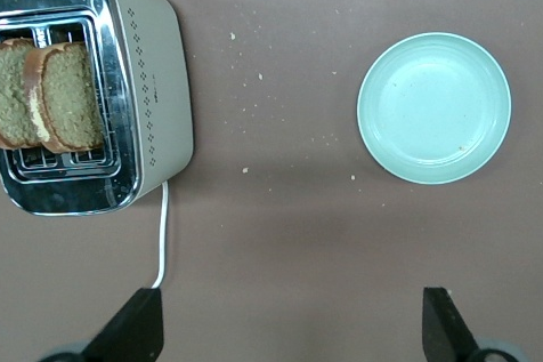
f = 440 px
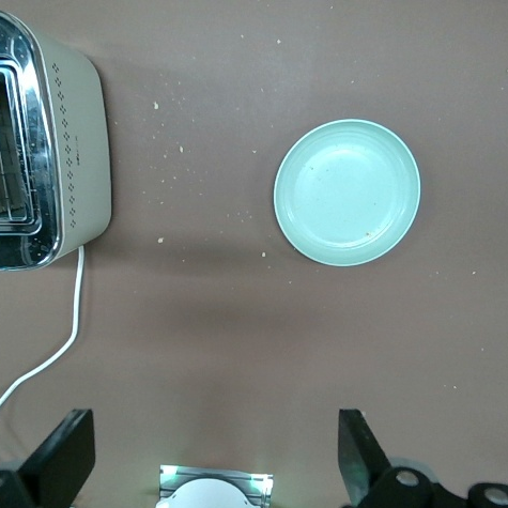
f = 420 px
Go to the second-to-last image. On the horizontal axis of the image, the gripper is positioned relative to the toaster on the right.
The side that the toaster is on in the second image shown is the left.
